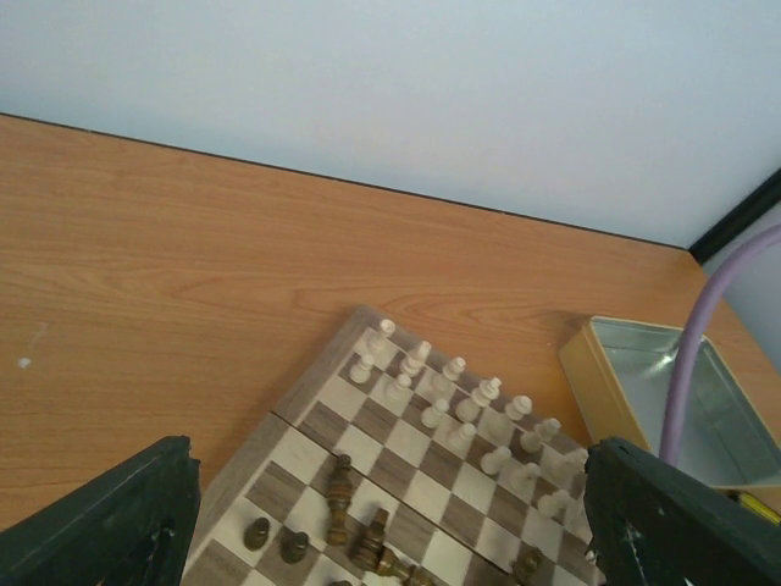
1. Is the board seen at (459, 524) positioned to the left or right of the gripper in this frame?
right
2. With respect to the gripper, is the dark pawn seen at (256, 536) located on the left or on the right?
left
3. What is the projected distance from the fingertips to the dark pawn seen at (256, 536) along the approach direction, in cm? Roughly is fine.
12 cm
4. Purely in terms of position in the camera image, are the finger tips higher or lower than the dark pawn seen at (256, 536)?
higher
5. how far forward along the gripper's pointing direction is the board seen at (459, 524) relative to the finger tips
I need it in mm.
172 mm
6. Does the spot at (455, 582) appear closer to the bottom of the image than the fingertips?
yes
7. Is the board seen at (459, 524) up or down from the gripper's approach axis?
down
